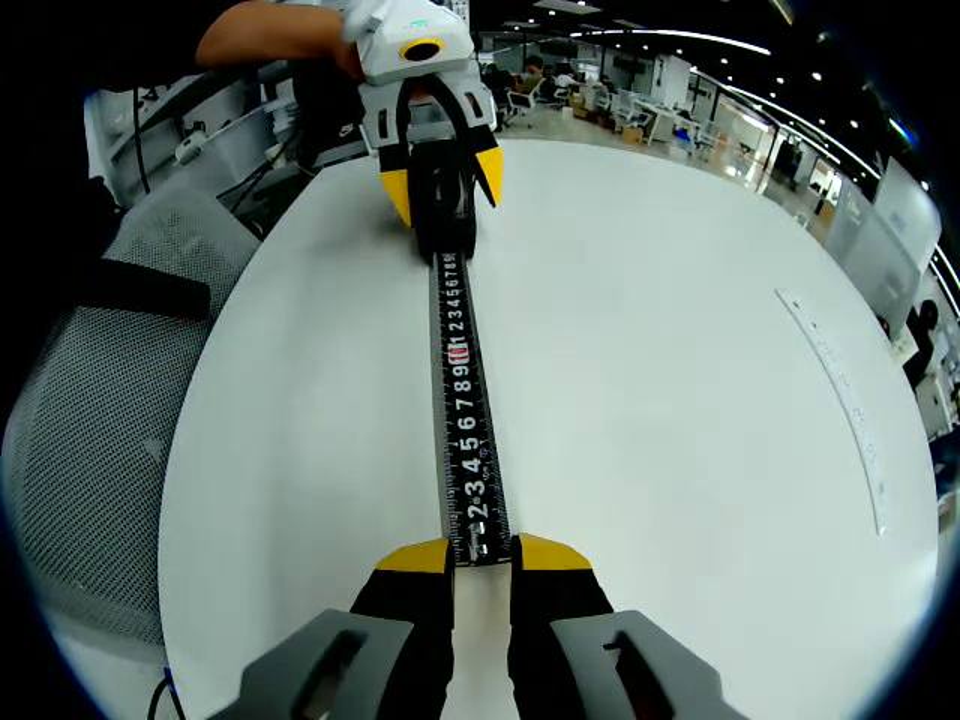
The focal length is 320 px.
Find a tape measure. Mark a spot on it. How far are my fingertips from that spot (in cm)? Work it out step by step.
Where the fingertips would meet: pixel (493, 527), depth ≈ 12.5 cm
Tape measure: pixel (477, 531), depth ≈ 11.6 cm
Ahead = object depth − fingertip depth = 11.6 − 12.5 = -0.9 cm
Right of the fingertips ≈ -0.6 cm
Down from the fingertips ≈ -0.3 cm
Total distance = √(ahead² + right² + down²) = √((-0.9)² + (-0.6)² + (-0.3)²) = 1.1 cm
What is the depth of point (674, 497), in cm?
13.2
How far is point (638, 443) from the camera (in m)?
0.149
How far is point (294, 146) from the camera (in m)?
0.727
